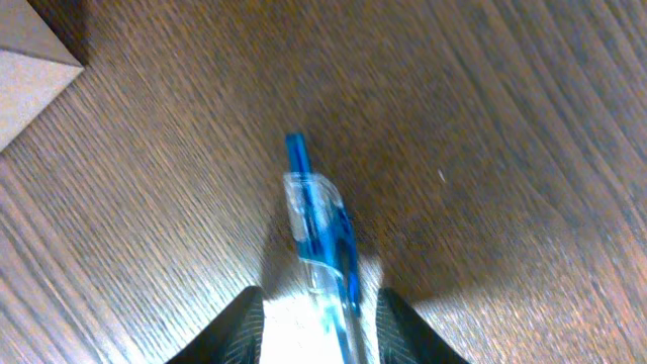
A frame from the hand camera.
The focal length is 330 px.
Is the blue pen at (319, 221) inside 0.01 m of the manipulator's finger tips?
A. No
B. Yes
A. No
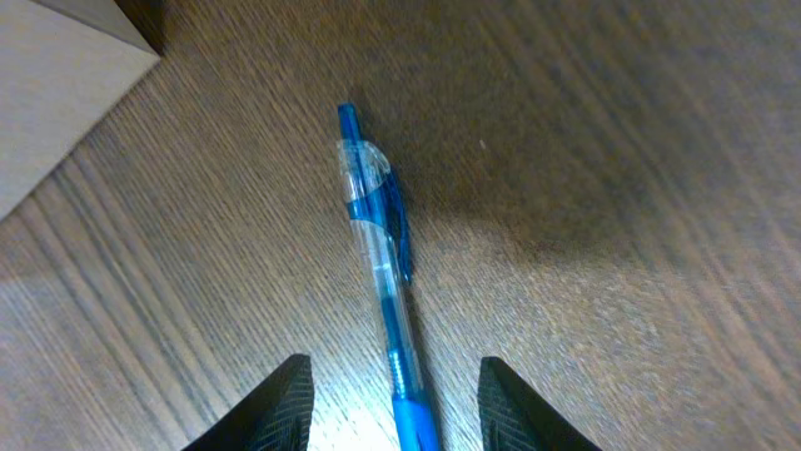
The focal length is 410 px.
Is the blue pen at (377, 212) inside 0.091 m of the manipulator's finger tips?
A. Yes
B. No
A. Yes
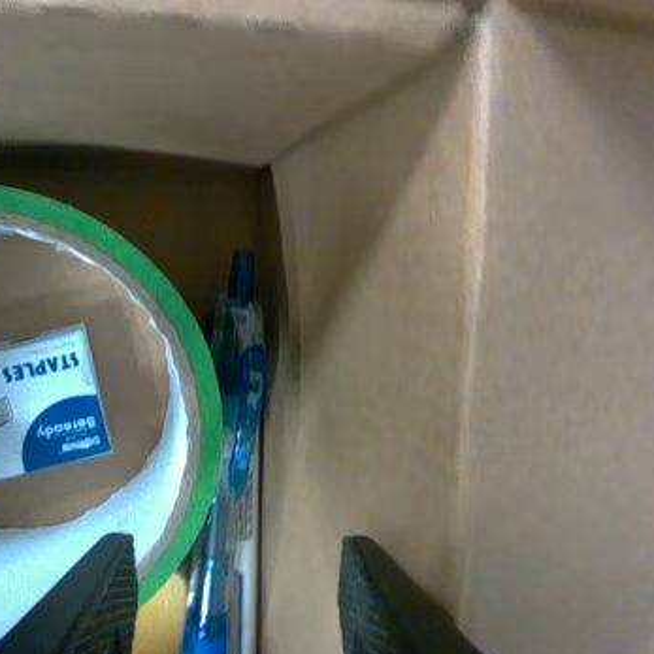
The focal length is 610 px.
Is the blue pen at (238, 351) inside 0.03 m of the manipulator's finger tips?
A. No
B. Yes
A. No
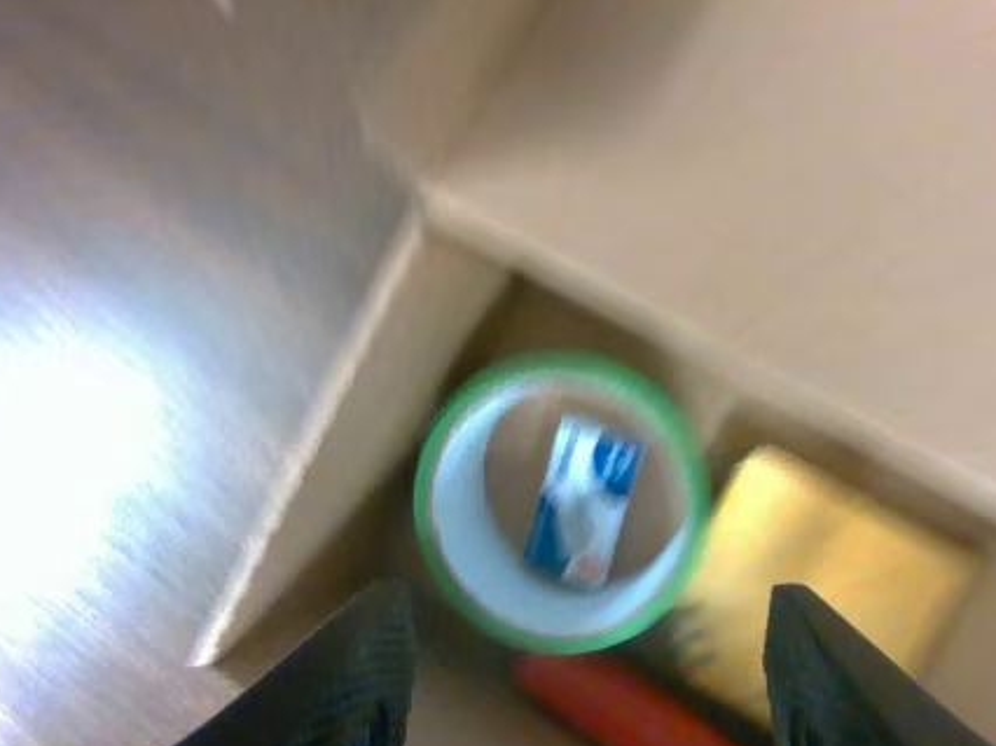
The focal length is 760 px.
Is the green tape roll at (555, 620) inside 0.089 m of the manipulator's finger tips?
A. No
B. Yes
A. No
